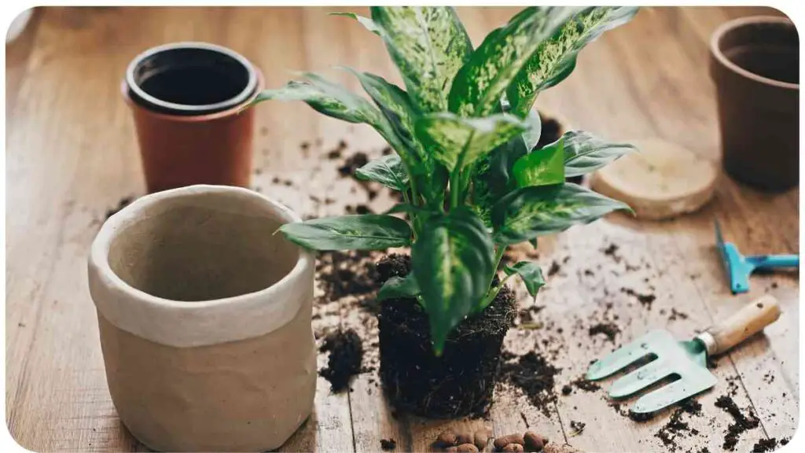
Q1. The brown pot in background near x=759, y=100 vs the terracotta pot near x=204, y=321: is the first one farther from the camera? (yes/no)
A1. Yes

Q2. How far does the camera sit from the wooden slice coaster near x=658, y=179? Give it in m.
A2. About 1.36 m

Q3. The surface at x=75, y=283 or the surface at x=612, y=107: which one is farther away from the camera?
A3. The surface at x=612, y=107

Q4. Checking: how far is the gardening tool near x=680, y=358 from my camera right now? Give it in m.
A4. About 1.17 m

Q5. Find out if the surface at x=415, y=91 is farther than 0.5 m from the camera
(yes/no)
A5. Yes

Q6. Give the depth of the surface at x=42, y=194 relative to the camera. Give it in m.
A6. About 1.33 m

